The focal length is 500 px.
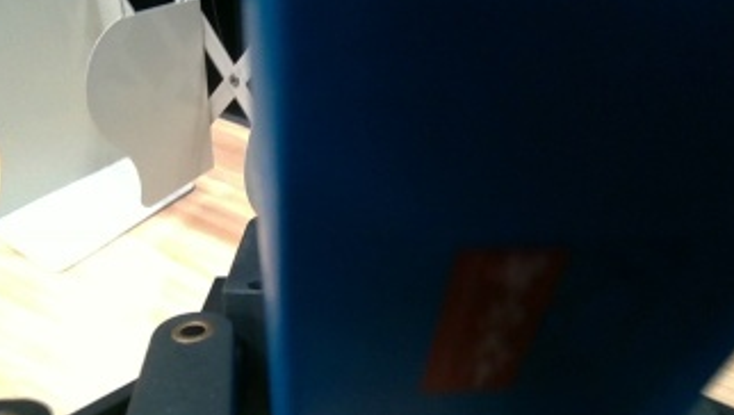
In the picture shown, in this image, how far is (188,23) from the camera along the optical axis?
0.320m

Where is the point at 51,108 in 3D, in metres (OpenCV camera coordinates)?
(-0.243, -0.076, 0.361)

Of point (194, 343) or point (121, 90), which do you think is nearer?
point (194, 343)

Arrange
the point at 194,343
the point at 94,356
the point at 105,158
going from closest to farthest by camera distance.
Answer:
the point at 194,343
the point at 94,356
the point at 105,158

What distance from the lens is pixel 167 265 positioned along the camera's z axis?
0.334 m

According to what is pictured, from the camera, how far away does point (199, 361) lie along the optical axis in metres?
0.071

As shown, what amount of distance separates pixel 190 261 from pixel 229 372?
0.955ft

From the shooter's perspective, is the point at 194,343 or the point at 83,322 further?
the point at 83,322

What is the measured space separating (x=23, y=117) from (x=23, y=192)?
5.8cm

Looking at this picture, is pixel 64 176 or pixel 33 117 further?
pixel 64 176

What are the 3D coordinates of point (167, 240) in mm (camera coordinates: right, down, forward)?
(-148, 25, 355)

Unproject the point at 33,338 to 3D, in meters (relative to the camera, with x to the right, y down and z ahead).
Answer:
(-0.197, 0.078, 0.275)

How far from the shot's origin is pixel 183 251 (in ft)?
1.137

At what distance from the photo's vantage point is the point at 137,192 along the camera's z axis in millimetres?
396

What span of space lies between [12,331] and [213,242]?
5.36 inches

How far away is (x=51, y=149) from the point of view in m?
0.371

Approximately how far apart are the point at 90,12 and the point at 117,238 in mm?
175

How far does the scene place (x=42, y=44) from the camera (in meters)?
0.338

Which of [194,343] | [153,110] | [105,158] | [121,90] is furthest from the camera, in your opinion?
[105,158]

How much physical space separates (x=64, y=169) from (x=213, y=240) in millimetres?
147

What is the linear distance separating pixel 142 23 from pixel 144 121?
0.062 m

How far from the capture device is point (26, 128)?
0.348 meters

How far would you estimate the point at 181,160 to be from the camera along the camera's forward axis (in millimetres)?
361
